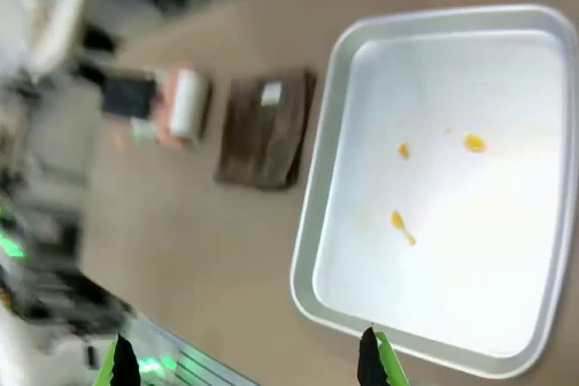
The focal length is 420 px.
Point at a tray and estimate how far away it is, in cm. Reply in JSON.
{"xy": [464, 300], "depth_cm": 35.3}
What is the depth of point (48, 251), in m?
2.266
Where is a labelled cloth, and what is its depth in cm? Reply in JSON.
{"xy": [268, 108], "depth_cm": 58.0}
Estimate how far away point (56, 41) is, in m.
1.702
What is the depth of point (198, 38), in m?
0.769
